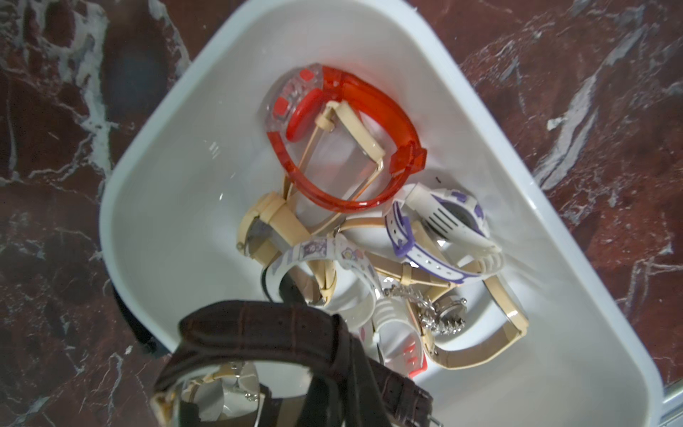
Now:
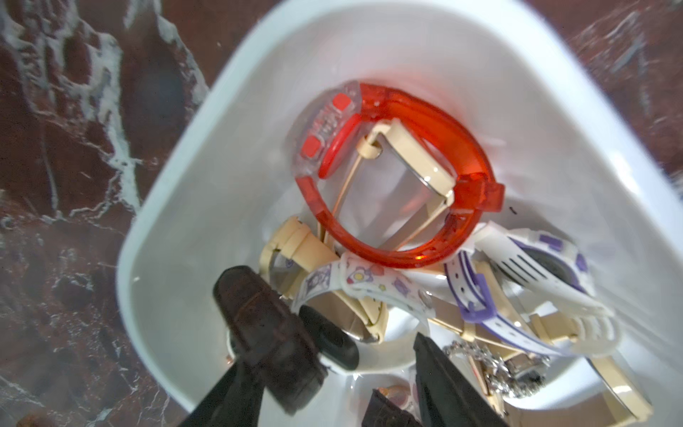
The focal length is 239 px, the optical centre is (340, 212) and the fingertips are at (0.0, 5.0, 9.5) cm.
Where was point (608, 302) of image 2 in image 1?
[498, 244]
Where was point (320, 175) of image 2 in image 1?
[287, 136]
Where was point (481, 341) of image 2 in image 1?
[415, 284]
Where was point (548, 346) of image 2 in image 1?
[455, 269]
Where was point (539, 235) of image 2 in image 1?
[451, 192]
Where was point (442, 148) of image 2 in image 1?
[384, 124]
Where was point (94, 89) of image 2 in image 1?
[75, 52]
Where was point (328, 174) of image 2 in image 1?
[294, 138]
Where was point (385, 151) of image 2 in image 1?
[338, 126]
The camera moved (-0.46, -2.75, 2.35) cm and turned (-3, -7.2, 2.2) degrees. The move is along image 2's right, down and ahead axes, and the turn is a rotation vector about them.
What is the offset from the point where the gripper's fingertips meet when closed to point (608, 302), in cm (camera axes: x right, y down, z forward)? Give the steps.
Same point in image 1: (498, 244)
Lens distortion: small
With the camera's turn undone = (498, 244) rotated by (3, 7.2, -2.2) degrees = (545, 227)
Disparity in y = 227 − 302 = -75 px
Pixels from centre = 227 − 212 = 15 px
Depth = (focal length × move down − pixels from centre × move ahead) / disparity = (239 × (-2.75) − 15 × 2.35) / (-75) = (-657.25 − 35.25) / (-75) = -692.5 / (-75) = 9.2 cm
Right of the camera ≈ 10.4 cm
Down from the camera ≈ 3.3 cm
Offset = (right, down, depth) − fingertips = (10.4, 3.3, 9.2) − (0.0, 5.0, 9.5) = (10.4, -1.7, -0.3) cm
Would the fingertips close on that exact spot? no
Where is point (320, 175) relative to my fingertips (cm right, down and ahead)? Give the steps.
Same point in image 1: (287, 136)
Lens distortion: small, but non-square pixels can throw off triangulation
Depth by eye ≈ 9.5 cm
Right of the camera = (x − centre x) × depth / focal length = (320 − 340) × 9.5 / 239 = -0.8 cm
Down from the camera = (y − centre y) × depth / focal length = (175 − 212) × 9.5 / 239 = -1.5 cm
Offset = (right, down, depth) − fingertips = (-0.8, -1.5, 9.5) − (0.0, 5.0, 9.5) = (-0.8, -6.5, 0.0) cm
Would the fingertips close on that exact spot? no
